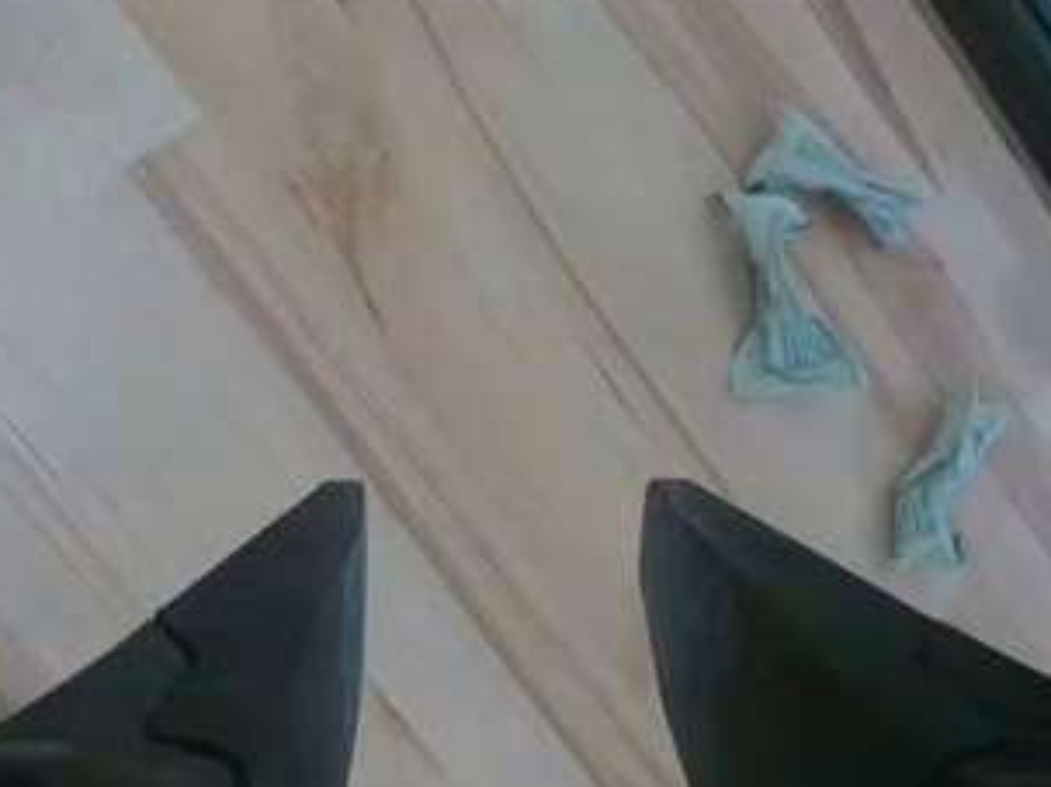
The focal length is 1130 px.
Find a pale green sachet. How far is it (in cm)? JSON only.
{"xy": [792, 358], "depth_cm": 27.7}
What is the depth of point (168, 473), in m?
0.208
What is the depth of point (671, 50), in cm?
29.0
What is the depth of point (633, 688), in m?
0.243
